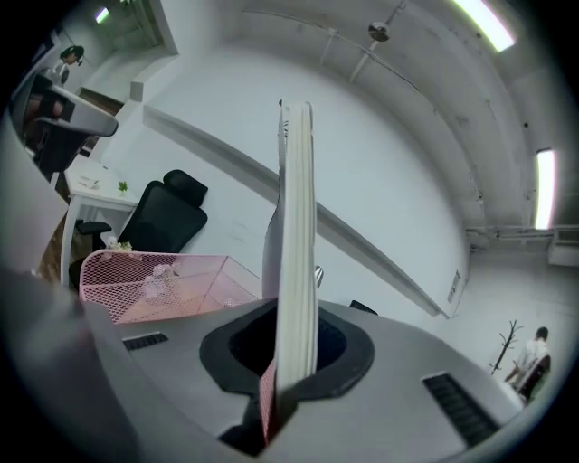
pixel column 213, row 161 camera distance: 949 millimeters
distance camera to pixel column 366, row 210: 1037 millimeters
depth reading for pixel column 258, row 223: 1011 millimeters
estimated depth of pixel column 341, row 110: 1027 millimeters
